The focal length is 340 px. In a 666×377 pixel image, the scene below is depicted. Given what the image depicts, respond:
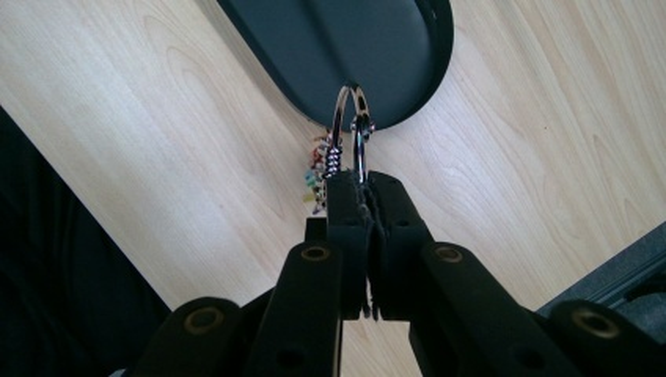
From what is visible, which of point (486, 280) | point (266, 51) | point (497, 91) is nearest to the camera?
point (486, 280)

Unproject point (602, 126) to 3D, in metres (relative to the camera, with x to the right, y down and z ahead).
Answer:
(0.263, -0.060, 0.330)

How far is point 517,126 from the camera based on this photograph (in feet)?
1.058

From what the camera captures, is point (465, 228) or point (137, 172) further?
point (465, 228)

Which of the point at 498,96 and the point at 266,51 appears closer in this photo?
the point at 266,51

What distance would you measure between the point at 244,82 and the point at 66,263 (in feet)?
0.804

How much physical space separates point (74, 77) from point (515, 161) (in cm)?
40.0

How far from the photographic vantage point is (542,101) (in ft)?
1.055

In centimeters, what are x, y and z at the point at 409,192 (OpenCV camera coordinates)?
(7.2, 0.4, 32.0)

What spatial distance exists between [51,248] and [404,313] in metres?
0.374

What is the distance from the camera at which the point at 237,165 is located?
11.95 inches

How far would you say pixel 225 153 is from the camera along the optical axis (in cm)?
30.1

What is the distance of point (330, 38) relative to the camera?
29.4 centimetres

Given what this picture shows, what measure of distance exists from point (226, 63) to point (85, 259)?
0.765ft

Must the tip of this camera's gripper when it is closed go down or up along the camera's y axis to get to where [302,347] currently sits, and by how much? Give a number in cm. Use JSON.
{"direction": "down", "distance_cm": 1.7}

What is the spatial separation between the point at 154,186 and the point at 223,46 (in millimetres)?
136

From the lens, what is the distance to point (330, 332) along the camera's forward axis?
0.053 meters

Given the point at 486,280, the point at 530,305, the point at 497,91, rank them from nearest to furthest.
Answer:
the point at 486,280 → the point at 497,91 → the point at 530,305

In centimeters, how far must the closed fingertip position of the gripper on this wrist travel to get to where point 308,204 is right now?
20.3

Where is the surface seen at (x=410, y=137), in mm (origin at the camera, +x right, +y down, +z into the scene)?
(72, -46, 313)

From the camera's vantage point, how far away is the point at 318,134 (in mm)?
306

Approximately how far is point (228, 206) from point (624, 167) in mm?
388

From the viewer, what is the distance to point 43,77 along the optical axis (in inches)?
11.07

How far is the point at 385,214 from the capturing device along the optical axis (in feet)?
0.283

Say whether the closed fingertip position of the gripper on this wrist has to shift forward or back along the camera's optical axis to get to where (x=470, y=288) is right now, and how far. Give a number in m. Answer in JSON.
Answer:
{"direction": "back", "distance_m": 0.050}

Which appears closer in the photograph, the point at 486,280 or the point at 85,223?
the point at 486,280

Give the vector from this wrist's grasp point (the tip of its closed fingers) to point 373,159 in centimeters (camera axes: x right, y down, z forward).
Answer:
(2.8, -3.3, 20.0)
